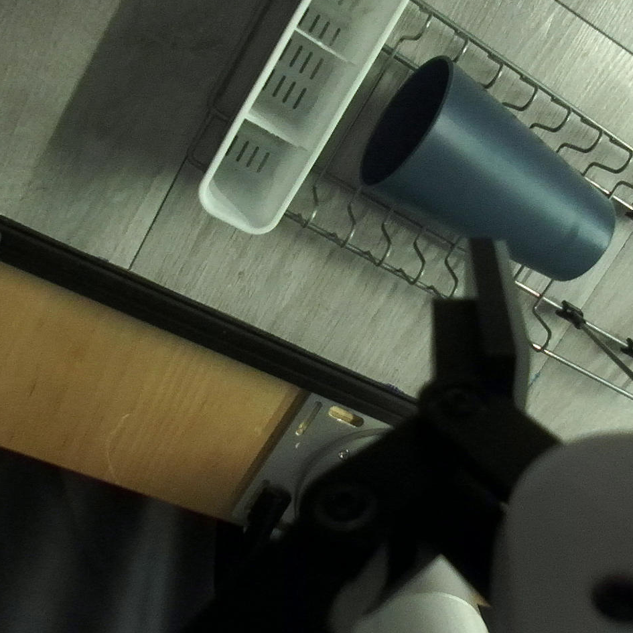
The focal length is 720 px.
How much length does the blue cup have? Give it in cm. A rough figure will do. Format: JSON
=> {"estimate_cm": 16}
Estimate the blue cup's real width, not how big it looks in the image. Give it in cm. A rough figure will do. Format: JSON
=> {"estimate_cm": 7}
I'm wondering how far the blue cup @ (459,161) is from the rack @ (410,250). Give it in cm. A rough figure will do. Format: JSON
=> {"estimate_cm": 13}
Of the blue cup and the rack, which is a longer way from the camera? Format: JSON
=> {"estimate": "rack"}
